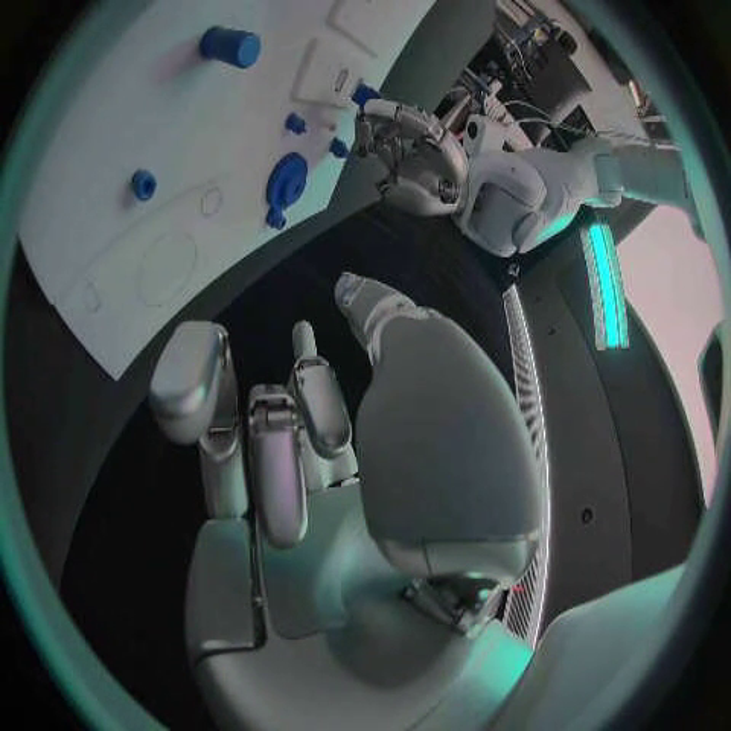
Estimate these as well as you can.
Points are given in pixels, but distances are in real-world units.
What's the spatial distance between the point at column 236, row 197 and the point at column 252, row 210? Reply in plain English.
Straight line: 3.4 centimeters.
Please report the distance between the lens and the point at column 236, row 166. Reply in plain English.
13.3 centimeters, roughly.
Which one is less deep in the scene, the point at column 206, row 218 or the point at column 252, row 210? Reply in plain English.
I'd say the point at column 206, row 218.
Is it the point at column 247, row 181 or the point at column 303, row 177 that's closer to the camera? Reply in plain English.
The point at column 247, row 181 is closer.
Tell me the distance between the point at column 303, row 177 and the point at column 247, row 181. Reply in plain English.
Straight line: 7.5 centimeters.
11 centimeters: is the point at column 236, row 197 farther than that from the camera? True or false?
True.
